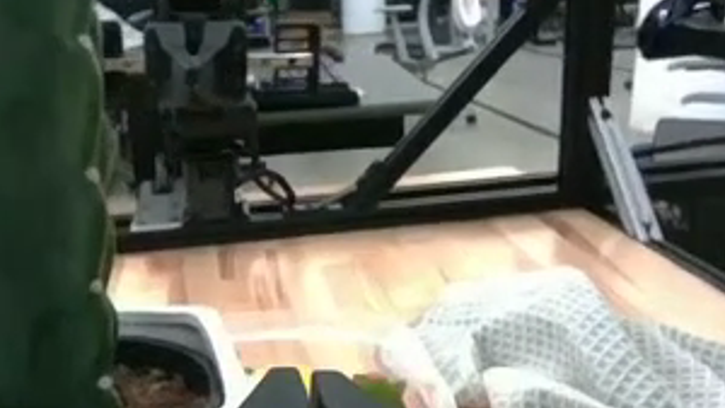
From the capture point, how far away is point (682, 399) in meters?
0.42

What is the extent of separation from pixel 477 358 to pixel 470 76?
1.272ft

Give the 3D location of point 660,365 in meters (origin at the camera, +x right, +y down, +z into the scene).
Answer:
(0.158, 0.088, 0.445)

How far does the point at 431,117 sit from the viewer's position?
32.35 inches

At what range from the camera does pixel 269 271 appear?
68.1cm

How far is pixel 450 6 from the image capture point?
13.763 ft

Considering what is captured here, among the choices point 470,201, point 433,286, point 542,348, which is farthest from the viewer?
point 470,201

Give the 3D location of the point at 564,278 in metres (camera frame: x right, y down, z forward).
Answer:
(0.120, 0.047, 0.499)

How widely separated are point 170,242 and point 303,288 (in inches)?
6.49

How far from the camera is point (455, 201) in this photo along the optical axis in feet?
2.67

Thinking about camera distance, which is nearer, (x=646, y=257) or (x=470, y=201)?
(x=646, y=257)

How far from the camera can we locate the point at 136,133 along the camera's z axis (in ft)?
2.51

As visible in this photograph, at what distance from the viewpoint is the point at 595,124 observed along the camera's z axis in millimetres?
811

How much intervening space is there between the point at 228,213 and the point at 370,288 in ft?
0.61

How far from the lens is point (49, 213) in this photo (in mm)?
128

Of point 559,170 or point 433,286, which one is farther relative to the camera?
point 559,170

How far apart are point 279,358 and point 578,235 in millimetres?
356

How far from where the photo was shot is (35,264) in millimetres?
129

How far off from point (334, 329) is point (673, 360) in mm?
218

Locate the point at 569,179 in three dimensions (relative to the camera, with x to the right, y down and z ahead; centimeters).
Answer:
(20.3, -2.2, 83.6)

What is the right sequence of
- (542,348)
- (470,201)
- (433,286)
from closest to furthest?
(542,348) < (433,286) < (470,201)

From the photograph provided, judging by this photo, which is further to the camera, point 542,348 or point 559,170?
point 559,170

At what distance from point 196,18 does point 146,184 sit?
0.884 feet
